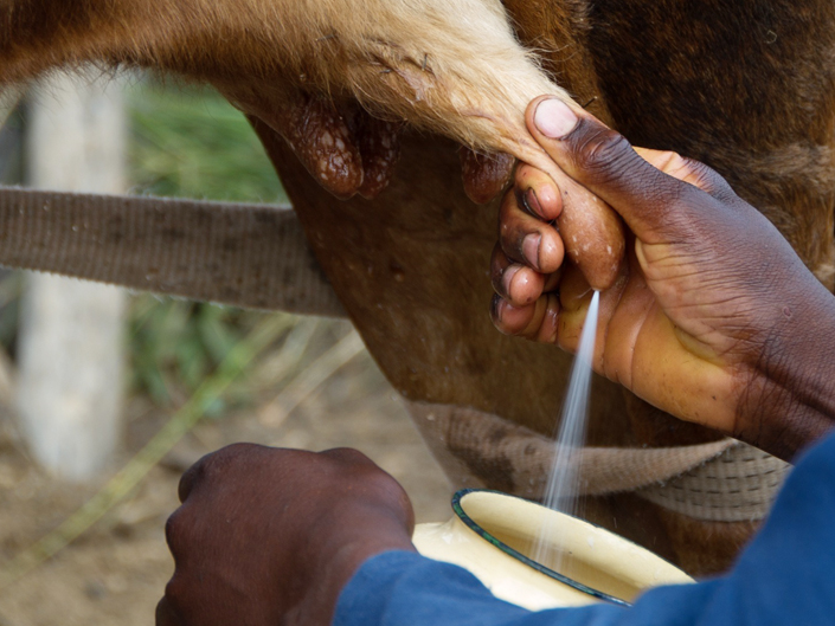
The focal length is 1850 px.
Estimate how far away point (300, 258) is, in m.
1.360
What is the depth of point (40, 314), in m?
2.050
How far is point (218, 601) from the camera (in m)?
0.911
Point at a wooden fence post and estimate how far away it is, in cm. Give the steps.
Location: (74, 307)
Opposite edges: (68, 476), (83, 70)
Size in the image = sqrt((83 - 68)^2 + (476 - 70)^2) = 406 px
Actual size: about 45.0 cm
Depth = focal length * actual size / size in the image = 1850 * 45.0 / 406 = 205.0 cm
